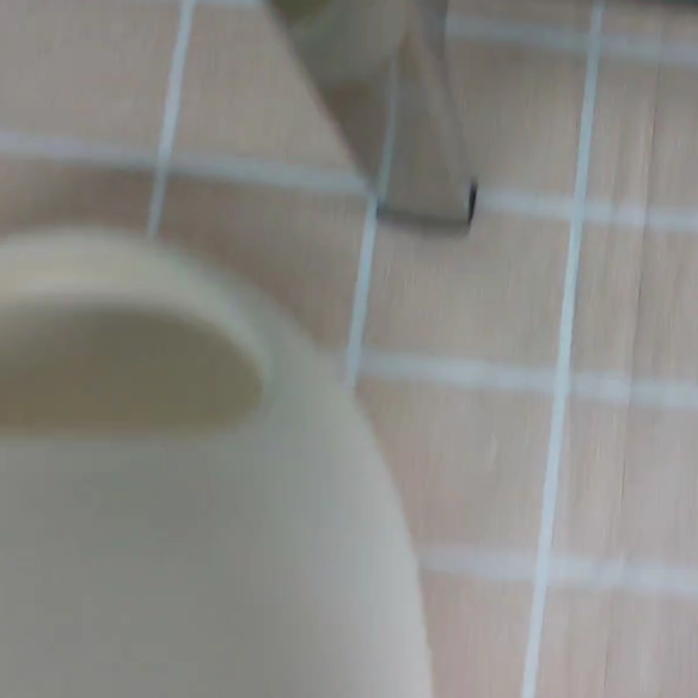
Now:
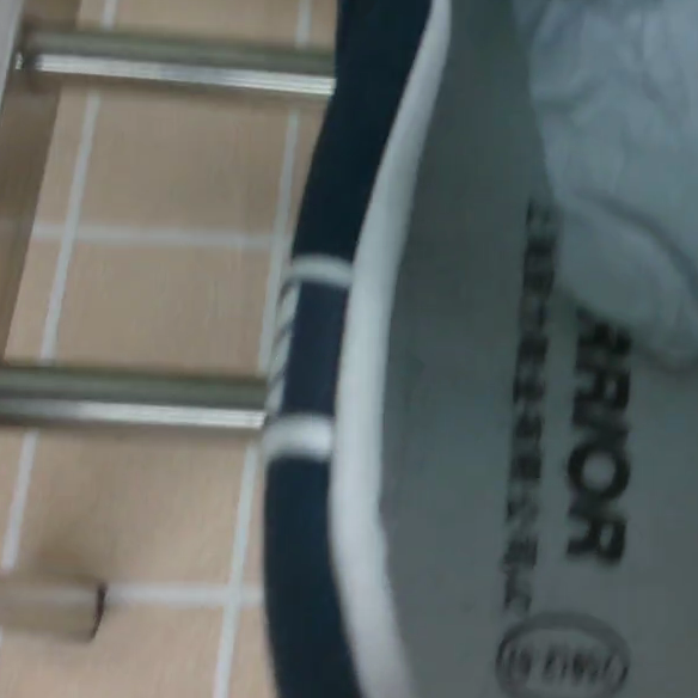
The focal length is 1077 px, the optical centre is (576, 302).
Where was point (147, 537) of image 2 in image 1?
[502, 151]
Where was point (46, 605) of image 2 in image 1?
[436, 191]
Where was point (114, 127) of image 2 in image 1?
out of view
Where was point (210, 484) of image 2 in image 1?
[556, 110]
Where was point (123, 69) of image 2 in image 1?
out of view
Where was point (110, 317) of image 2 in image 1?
out of view
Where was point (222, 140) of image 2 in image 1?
out of view
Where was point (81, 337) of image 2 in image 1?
out of view
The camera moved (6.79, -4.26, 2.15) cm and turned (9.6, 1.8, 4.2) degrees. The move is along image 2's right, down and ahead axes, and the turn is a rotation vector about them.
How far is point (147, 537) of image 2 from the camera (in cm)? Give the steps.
In image 1: (502, 151)
Lens distortion: small
Corrected for the turn = (502, 151) rotated by (-9.6, -1.8, -4.2) degrees = (464, 339)
Shift in x = 464 - 147 = 317 px
Pixels from centre = 464 - 576 = -112 px
Depth = (focal length * move right - pixels from centre * move ahead) / shift = (1077 * 6.79 - (-112) * 2.15) / 317 = (7312.83 - (-240.8)) / 317 = 7553.63 / 317 = 23.8 cm
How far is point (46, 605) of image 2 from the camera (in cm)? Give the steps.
In image 1: (436, 191)
Lens distortion: small
Corrected for the turn = (436, 191) rotated by (-9.6, -1.8, -4.2) degrees = (401, 384)
Shift in x = 401 - 46 = 355 px
Pixels from centre = 401 - 576 = -175 px
Depth = (focal length * move right - pixels from centre * move ahead) / shift = (1077 * 6.79 - (-175) * 2.15) / 355 = (7312.83 - (-376.25)) / 355 = 7689.08 / 355 = 21.7 cm
